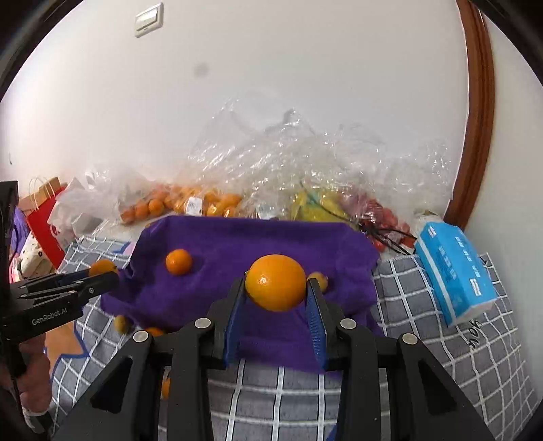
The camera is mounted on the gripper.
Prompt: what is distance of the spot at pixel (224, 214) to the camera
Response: 0.392 meters.

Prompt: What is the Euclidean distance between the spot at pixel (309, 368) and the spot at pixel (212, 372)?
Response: 0.102 meters.

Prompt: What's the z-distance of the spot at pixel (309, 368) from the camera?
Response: 0.177 meters.

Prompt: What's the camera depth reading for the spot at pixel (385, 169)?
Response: 0.381 meters.

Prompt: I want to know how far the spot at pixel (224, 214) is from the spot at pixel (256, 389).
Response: 0.306 meters.

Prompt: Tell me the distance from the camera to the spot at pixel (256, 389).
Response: 0.166 meters.

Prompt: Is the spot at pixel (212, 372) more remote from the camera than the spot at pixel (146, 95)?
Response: No.

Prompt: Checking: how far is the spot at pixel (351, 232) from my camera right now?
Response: 0.302 meters.

